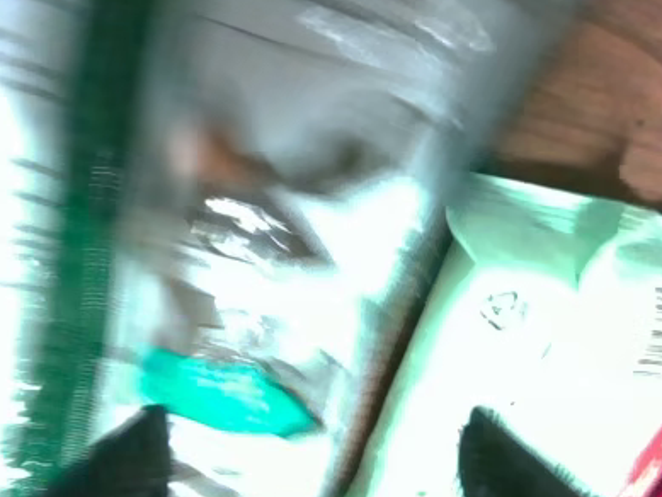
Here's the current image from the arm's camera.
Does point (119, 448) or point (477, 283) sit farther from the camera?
point (477, 283)
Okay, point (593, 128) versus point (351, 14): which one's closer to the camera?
point (351, 14)
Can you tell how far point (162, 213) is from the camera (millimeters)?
roughly 119 mm
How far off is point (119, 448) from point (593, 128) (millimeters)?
roughly 116 mm
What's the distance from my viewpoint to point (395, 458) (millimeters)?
roughly 141 mm
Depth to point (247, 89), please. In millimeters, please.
roughly 110 mm
